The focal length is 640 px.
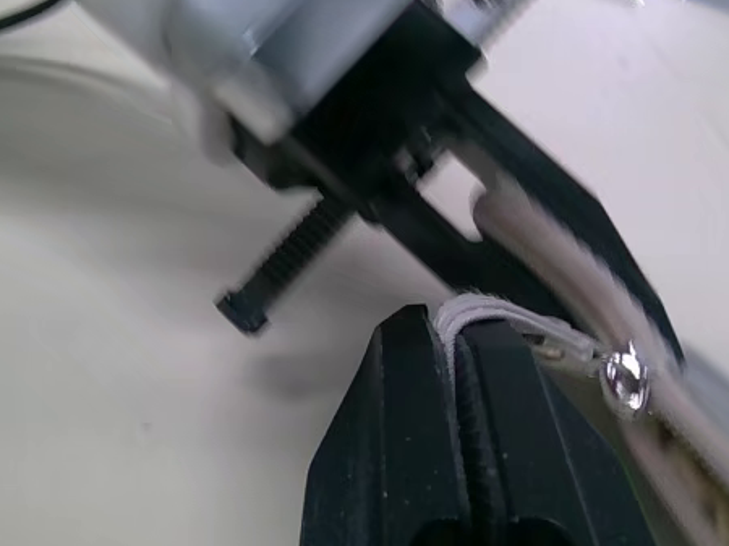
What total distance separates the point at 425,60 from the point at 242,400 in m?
0.09

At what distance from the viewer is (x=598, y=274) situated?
0.11 metres

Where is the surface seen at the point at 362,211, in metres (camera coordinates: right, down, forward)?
(0.000, -0.014, 0.142)

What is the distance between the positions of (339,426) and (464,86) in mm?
81

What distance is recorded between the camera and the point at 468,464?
0.06 metres

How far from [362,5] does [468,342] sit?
0.05m

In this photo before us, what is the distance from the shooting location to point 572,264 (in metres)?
0.11

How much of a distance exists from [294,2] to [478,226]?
58mm

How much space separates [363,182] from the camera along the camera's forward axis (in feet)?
0.43

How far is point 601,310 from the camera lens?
11.0cm

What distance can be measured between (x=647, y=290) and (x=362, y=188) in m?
0.06

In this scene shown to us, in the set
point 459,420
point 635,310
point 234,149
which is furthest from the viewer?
point 234,149

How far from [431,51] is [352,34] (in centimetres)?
3.6

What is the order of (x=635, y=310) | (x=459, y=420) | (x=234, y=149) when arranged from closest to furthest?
(x=459, y=420) < (x=635, y=310) < (x=234, y=149)

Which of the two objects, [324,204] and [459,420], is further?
[324,204]

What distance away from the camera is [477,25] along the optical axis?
0.13 m

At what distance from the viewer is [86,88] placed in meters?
0.22

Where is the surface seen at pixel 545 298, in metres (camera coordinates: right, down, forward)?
(0.033, 0.005, 0.118)

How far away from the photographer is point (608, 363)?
10.8 cm

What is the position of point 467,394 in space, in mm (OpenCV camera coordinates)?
(11, 14, 71)

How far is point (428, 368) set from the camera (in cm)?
7.2

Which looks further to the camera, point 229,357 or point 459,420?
point 229,357
